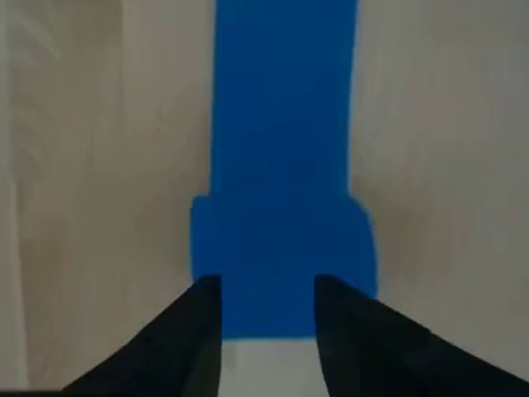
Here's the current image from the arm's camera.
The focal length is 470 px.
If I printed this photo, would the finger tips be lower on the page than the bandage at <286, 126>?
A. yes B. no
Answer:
A.
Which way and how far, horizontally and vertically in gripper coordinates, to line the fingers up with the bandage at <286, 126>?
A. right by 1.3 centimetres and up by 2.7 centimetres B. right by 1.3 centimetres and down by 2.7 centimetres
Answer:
A.
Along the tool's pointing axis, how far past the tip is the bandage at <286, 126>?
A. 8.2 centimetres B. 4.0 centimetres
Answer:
A.
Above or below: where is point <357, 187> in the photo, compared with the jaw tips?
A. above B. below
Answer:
A.
